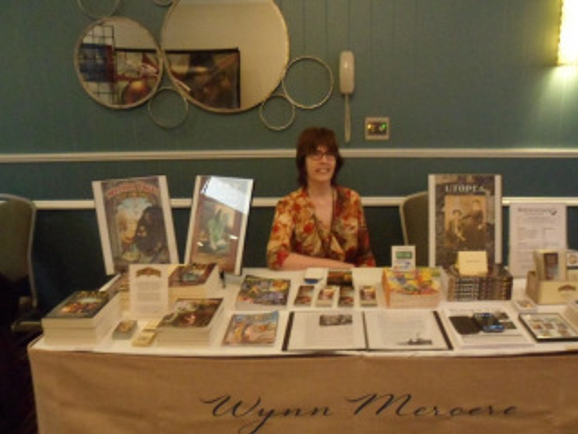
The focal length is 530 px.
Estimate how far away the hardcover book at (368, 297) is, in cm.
192.9
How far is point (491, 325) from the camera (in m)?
1.653
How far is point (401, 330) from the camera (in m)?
1.638
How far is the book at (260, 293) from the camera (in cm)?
195.8
